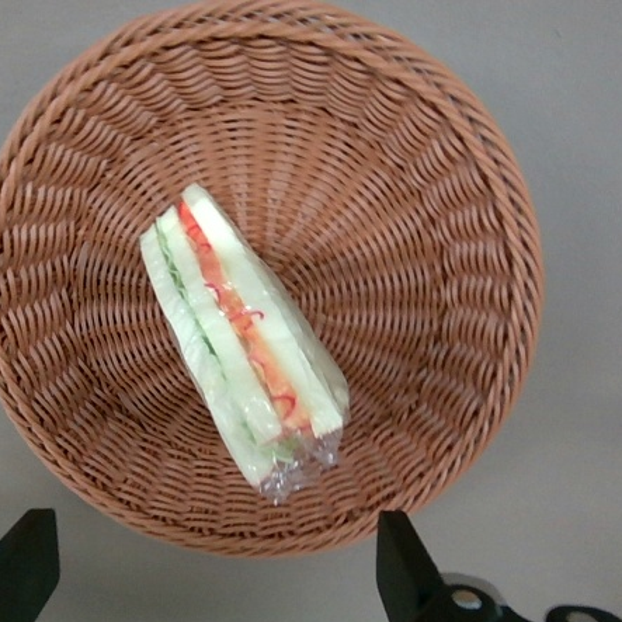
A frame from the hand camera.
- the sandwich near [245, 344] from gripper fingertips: 0.090 meters
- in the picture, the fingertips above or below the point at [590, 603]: above
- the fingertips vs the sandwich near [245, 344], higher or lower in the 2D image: lower
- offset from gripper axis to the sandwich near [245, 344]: 0.005 meters right; 0.039 meters up
